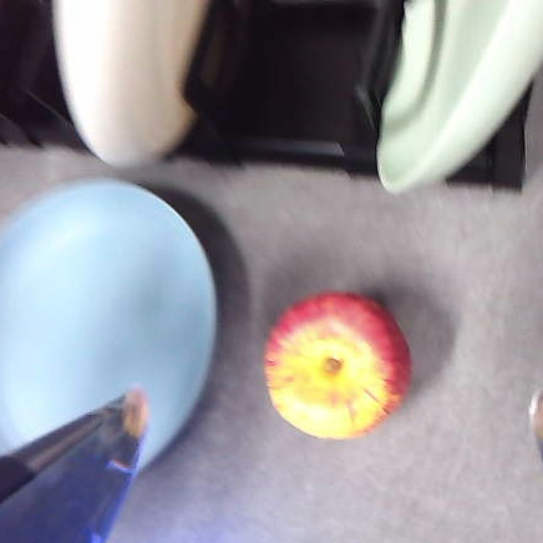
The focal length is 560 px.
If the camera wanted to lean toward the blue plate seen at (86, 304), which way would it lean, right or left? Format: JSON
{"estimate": "left"}
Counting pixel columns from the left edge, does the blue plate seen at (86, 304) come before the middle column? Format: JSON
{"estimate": "yes"}
